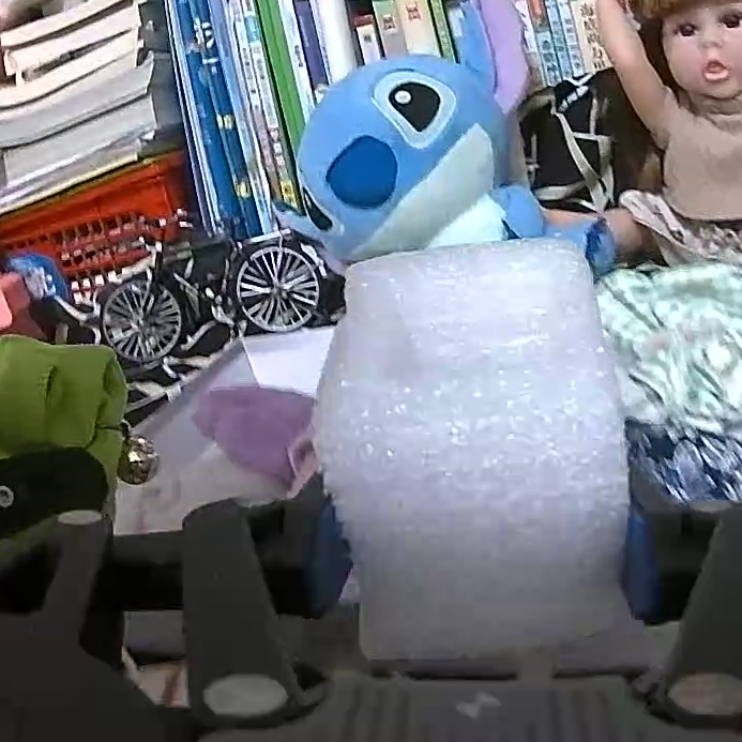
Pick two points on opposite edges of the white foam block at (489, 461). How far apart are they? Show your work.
Physical size: about 4.7 cm
Edges: (322, 481), (625, 446)
Apparent size = sqrt((625 - 322)^2 + (481 - 446)^2) = 305 px
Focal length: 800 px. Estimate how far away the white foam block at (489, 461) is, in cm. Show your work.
Depth = focal length * physical size / apparent size = 800 * 4.7 / 305 = 12.3 cm
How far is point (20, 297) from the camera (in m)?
0.561
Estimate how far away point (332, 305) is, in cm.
59.7
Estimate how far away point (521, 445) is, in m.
0.118
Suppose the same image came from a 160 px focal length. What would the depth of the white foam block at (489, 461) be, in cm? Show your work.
Depth = focal length * physical size / apparent size = 160 * 4.7 / 305 = 2.5 cm
